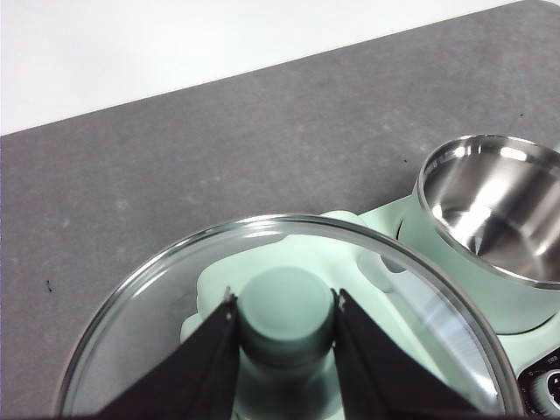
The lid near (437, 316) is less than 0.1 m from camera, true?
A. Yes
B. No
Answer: B
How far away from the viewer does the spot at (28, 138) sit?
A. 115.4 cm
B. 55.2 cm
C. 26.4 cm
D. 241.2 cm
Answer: B
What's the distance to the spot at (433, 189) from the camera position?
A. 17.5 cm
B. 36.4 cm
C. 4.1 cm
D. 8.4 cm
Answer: B
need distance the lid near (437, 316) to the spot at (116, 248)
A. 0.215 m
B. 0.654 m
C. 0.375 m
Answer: C
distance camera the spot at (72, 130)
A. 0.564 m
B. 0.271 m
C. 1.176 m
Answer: A
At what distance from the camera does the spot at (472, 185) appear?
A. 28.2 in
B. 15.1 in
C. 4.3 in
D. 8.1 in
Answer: B
